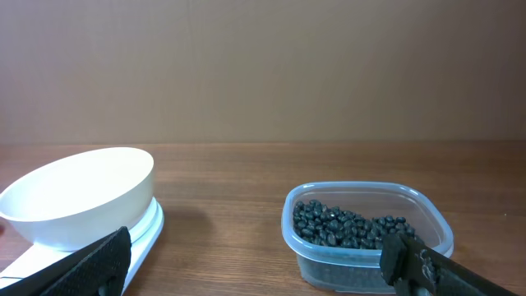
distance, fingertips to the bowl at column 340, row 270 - 18.5 cm
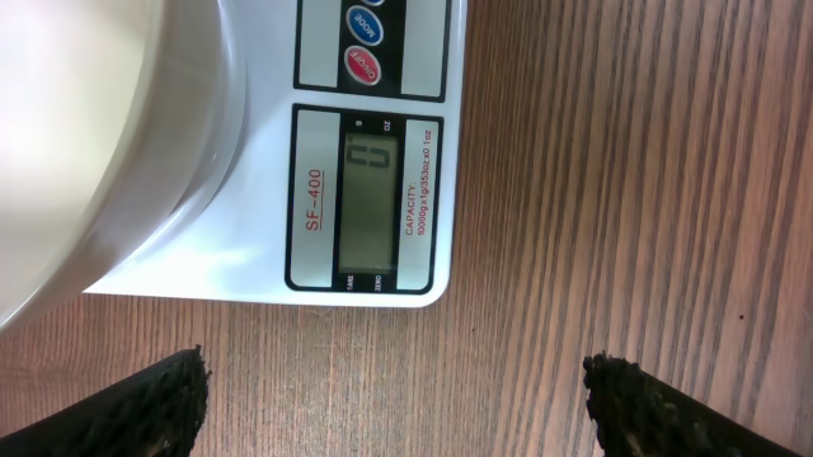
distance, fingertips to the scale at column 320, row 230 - 7.2 cm
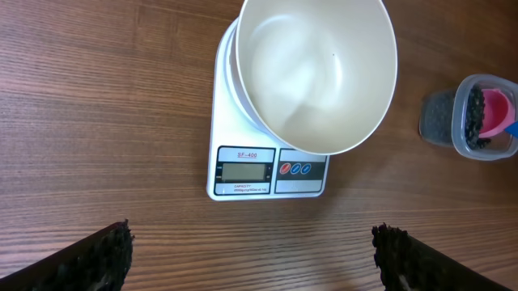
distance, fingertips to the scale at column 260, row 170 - 20.2 cm
